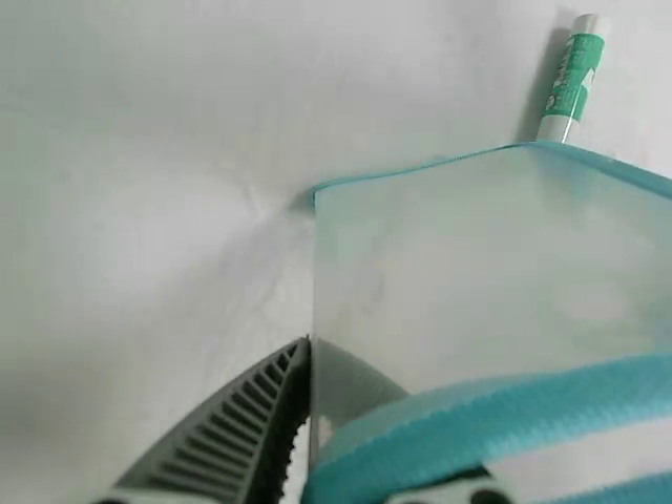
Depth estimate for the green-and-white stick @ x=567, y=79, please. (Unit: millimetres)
Depth: 271 mm.

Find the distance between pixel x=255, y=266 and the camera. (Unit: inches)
It's roughly 10.6 in from the lens.

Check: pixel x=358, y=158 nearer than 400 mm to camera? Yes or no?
Yes.

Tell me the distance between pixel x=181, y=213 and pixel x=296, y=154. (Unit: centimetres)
It comes to 7.3 cm.

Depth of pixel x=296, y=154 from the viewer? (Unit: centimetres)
It's 27.1 cm away.

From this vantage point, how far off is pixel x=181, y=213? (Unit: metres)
I'd say 0.268 m.

